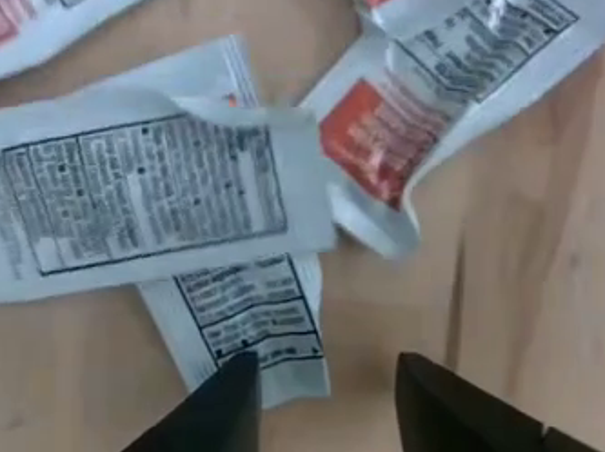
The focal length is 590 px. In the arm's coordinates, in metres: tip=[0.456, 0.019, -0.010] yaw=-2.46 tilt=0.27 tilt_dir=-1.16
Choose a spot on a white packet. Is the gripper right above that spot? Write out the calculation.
White packet: at (242, 316)
Going straight down, the gripper lands at: (340, 387)
Gap right in the image ~ -0.018 m
Gap up in the image ~ 0.014 m
Image right, in the arm's axes = (cos(yaw), sin(yaw)) = (cos(-2.46), sin(-2.46)) = (-0.777, -0.630)
Image up, in the arm's axes = (-sin(yaw), cos(yaw)) = (0.630, -0.777)
Move = gap right * image right + gap up * image up = -0.018 * (-0.777, -0.630) + 0.014 * (0.630, -0.777) = (0.023, 0.000) m
Goal = tip + move = (0.456, 0.019) + (0.023, 0.000) = (0.479, 0.019) m
Distance to move = sqrt(0.023**2 + 0.000**2) = 0.023 m
Lined up (within 0.02 m)? 0.023 >= 0.02, so no
